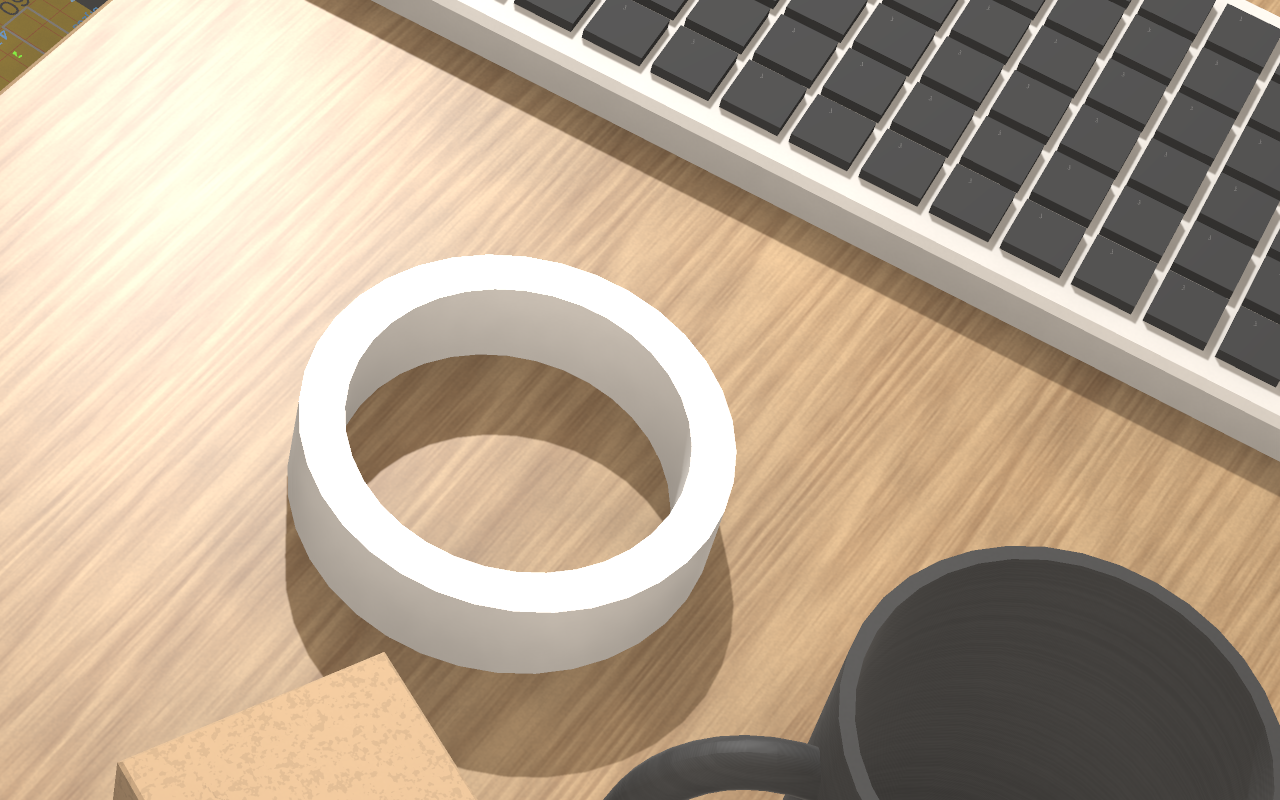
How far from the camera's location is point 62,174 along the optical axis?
740mm

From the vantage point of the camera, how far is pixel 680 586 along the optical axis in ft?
2.251

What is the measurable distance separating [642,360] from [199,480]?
102mm

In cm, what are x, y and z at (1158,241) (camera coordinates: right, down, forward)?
(12.5, -3.8, 76.9)

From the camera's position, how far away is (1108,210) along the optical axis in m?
0.776

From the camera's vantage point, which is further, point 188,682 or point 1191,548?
point 1191,548

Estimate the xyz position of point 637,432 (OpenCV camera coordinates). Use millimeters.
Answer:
(-1, 7, 726)

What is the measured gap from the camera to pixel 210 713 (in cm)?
66.1

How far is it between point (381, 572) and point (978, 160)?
198mm

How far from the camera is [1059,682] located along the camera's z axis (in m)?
0.627

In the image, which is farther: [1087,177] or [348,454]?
[1087,177]

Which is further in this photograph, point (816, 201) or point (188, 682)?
point (816, 201)

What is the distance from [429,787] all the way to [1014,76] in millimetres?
265

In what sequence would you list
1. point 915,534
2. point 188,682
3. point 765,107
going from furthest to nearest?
point 765,107 > point 915,534 > point 188,682

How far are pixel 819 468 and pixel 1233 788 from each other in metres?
0.160

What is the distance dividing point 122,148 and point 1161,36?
0.265 meters

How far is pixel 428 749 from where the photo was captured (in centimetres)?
63.4

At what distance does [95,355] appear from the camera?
71.0 centimetres

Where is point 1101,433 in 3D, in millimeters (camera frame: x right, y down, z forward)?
(109, 8, 752)

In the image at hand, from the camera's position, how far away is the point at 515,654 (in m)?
0.675

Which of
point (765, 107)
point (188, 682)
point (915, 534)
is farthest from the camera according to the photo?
point (765, 107)

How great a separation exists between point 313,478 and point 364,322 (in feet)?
0.145

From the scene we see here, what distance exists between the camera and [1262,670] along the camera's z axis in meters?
0.719
